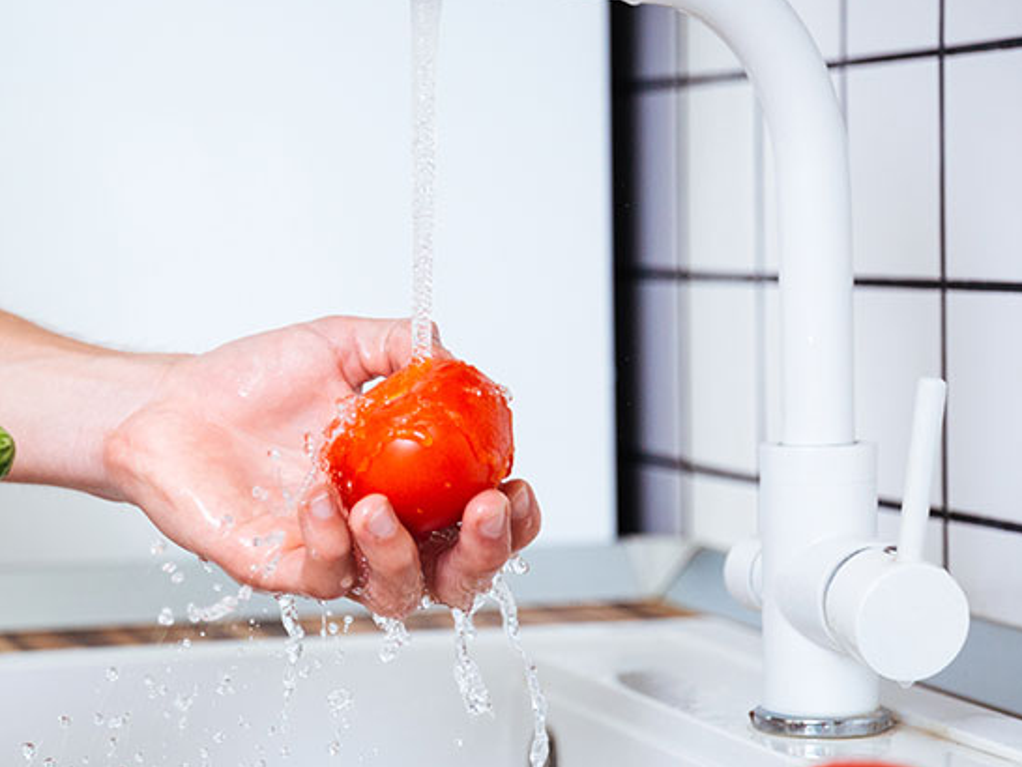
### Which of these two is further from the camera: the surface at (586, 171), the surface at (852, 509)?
The surface at (586, 171)

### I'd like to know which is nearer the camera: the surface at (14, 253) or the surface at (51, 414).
The surface at (51, 414)

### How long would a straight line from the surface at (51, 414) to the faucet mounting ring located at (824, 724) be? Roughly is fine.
336 mm

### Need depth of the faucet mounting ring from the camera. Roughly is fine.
1104 mm

